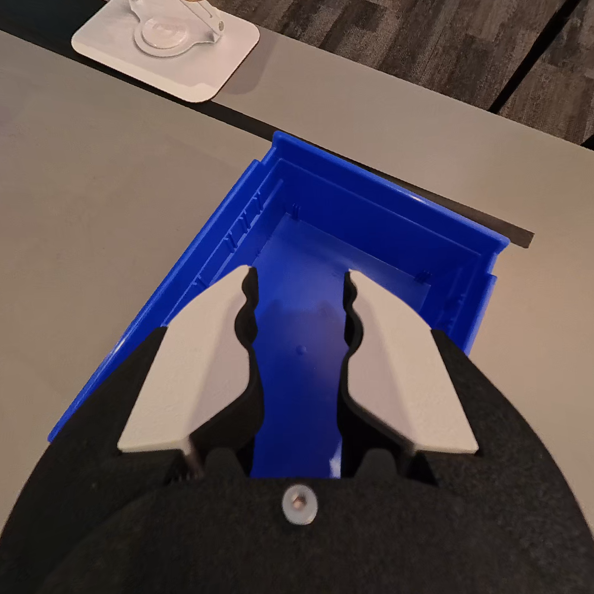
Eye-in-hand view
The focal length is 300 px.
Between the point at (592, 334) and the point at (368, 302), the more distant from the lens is the point at (592, 334).
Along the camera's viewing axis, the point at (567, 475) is 0.275 m out.
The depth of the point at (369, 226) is 0.295 m.
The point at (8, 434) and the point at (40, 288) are 0.142 m apart.
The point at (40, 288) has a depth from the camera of 0.321 m.
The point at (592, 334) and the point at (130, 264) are 0.502 m apart.
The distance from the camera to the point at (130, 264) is 0.331 m.
